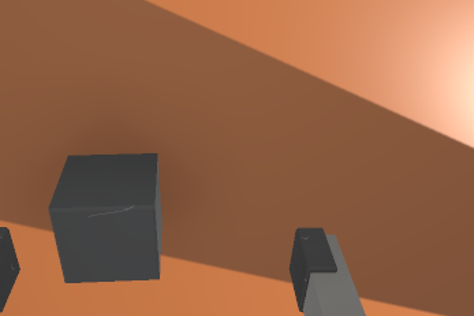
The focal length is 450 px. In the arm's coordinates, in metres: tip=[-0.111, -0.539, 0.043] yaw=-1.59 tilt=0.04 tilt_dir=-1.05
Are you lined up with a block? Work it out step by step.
Block: at (108, 218)
Going straight down, the gripper lands at: (160, 140)
Offset right in the picture ≈ -0.017 m
Offset up in the picture ≈ -0.009 m
Picture right, in the arm's axes = (cos(yaw), sin(yaw)) = (cos(-1.59), sin(-1.59)) = (-0.019, -1.000)
Picture up, in the arm's axes = (-sin(yaw), cos(yaw)) = (1.000, -0.019)
Move = offset right * picture right + offset up * picture up = -0.017 * (-0.019, -1.000) + (-0.009) * (1.000, -0.019) = (-0.009, 0.017) m
New position = tip + move = (-0.111, -0.539) + (-0.009, 0.017) = (-0.120, -0.522) m
Length of the move = sqrt((-0.009)^2 + 0.017^2) = 0.019 m
Lined up (within 0.02 m)? 0.019 < 0.02, so yes
